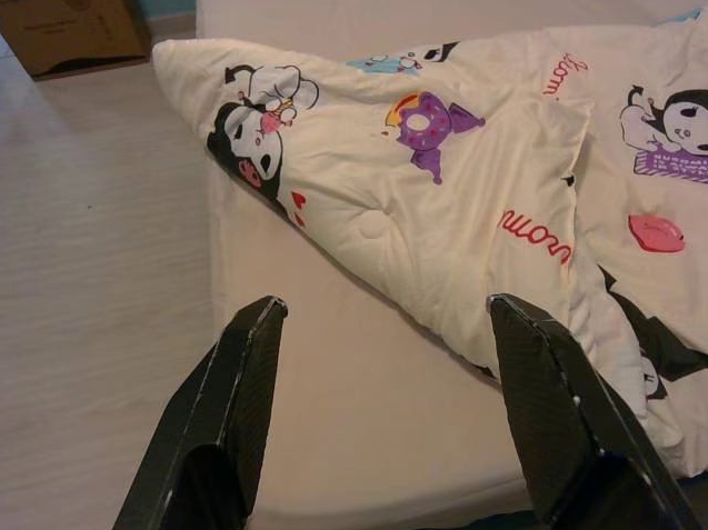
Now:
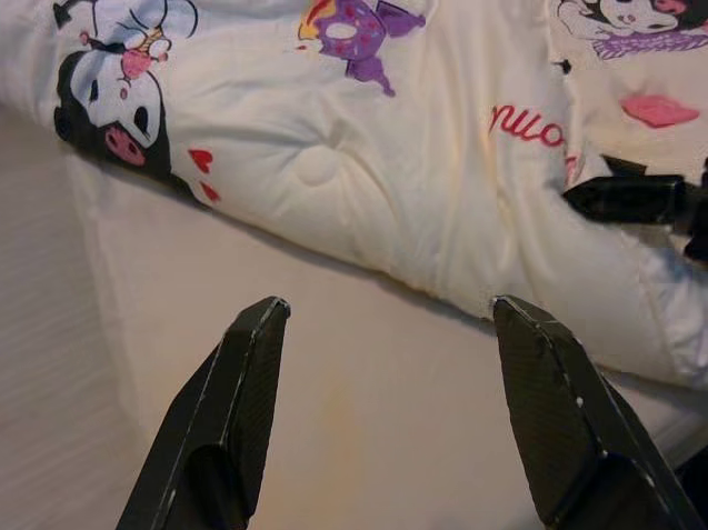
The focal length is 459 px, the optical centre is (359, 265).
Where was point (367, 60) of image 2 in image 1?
[430, 151]
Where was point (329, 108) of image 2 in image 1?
[390, 187]
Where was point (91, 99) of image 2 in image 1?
[235, 136]
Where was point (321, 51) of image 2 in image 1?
[398, 139]
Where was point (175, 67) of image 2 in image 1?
[295, 132]
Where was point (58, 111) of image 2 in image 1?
[211, 135]
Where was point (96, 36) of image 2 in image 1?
[248, 96]
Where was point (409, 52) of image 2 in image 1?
[464, 149]
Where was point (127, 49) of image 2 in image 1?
[266, 110]
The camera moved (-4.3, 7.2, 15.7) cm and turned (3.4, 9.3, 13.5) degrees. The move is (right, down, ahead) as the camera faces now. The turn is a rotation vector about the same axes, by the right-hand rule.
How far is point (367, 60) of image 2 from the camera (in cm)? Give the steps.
Same point in image 1: (430, 151)
Lens distortion: small
Without the rotation = (430, 151) rotated by (-3.4, -9.3, -13.5) degrees = (330, 176)
Shift in y = 176 - 60 = 116 px
Pixels from centre = 176 - 265 = -89 px
Depth = (focal length * move down - pixels from centre * move ahead) / shift = (459 * 7.2 - (-89) * 15.7) / 116 = (3304.8 - (-1397.3)) / 116 = 4702.1 / 116 = 40.5 cm
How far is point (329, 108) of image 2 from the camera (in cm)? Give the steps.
Same point in image 1: (390, 187)
Lens distortion: small
Without the rotation = (390, 187) rotated by (-3.4, -9.3, -13.5) degrees = (300, 218)
Shift in y = 218 - 108 = 110 px
Pixels from centre = 218 - 265 = -47 px
Depth = (focal length * move down - pixels from centre * move ahead) / shift = (459 * 7.2 - (-47) * 15.7) / 110 = (3304.8 - (-737.9)) / 110 = 4042.7 / 110 = 36.8 cm
